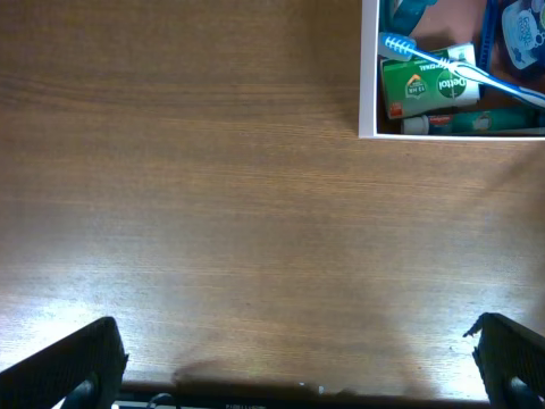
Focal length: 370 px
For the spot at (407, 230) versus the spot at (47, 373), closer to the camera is the spot at (47, 373).
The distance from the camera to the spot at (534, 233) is thirty-seven centimetres.
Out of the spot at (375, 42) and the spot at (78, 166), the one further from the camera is the spot at (78, 166).
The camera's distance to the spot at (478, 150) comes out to thirty-six centimetres.
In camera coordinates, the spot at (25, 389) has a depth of seven centimetres.
